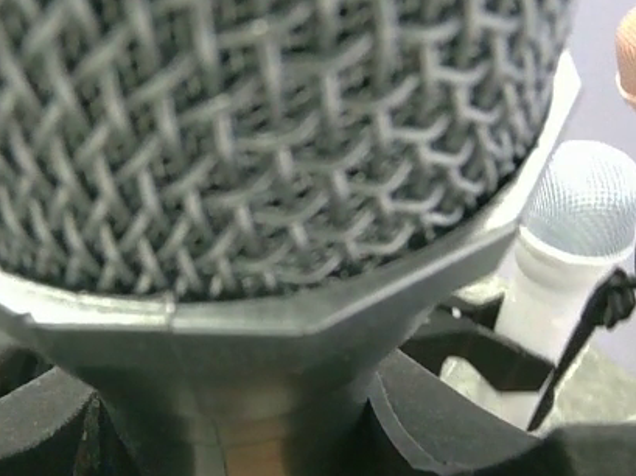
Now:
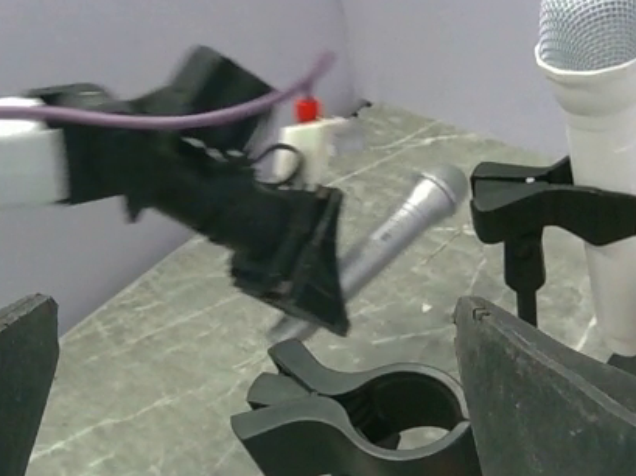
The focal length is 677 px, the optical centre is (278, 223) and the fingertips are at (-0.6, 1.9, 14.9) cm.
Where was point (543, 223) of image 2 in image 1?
[455, 353]
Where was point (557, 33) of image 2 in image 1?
[550, 209]
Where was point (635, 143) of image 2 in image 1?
[568, 322]
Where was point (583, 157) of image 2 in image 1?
[519, 315]
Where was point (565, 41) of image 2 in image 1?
[552, 218]
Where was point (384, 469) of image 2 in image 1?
out of view
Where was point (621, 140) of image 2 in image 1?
[558, 315]
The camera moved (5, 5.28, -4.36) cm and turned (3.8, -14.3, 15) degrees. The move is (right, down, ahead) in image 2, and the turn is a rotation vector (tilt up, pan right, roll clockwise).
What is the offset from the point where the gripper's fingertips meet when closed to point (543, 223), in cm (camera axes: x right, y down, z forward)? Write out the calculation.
Match in image 1: (455, 353)
Lens distortion: small
With the camera's turn undone = (455, 353) rotated by (-3.8, 14.3, -15) degrees = (694, 336)
Parallax in x = 694 − 543 = 151 px
Pixels from centre = 694 − 278 = 416 px
Depth = (focal length × move right − pixels from centre × move ahead) / parallax = (677 × 5 − 416 × (-4.36)) / 151 = (3385 − (-1813.76)) / 151 = 5198.76 / 151 = 34.4 cm
Right of the camera = (x − centre x) × depth / focal length = (543 − 278) × 34.4 / 677 = 13.5 cm
Down from the camera = (y − centre y) × depth / focal length = (223 − 223) × 34.4 / 677 = 0.0 cm
Offset = (right, down, depth) − fingertips = (13.5, 0.0, 34.4) − (-0.6, 1.9, 14.9) = (14.1, -1.9, 19.5) cm
Is that point where the fingertips would close? no
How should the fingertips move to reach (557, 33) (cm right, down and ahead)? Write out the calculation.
Match in image 1: (550, 209)
Lens distortion: small
With the camera's turn undone = (550, 209) rotated by (-3.8, 14.3, -15) degrees = (761, 151)
Parallax in x = 761 − 557 = 204 px
Pixels from centre = 761 − 278 = 483 px
Depth = (focal length × move right − pixels from centre × move ahead) / parallax = (677 × 5 − 483 × (-4.36)) / 204 = (3385 − (-2105.88)) / 204 = 5490.88 / 204 = 26.9 cm
Right of the camera = (x − centre x) × depth / focal length = (557 − 278) × 26.9 / 677 = 11.1 cm
Down from the camera = (y − centre y) × depth / focal length = (33 − 223) × 26.9 / 677 = -7.5 cm
Offset = (right, down, depth) − fingertips = (11.1, -7.5, 26.9) − (-0.6, 1.9, 14.9) = (11.7, -9.4, 12.0) cm
Is that point where the fingertips would close? no
